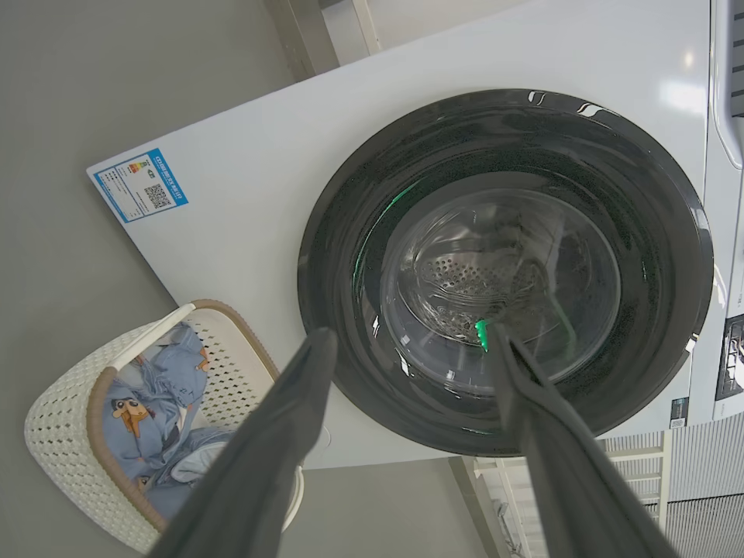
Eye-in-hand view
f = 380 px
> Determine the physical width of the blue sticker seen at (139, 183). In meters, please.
0.065 m
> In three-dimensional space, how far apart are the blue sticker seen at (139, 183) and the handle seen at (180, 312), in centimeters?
17.1 cm
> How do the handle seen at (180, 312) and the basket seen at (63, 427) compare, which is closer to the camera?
the basket
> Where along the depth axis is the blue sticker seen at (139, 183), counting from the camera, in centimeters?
44.1 cm
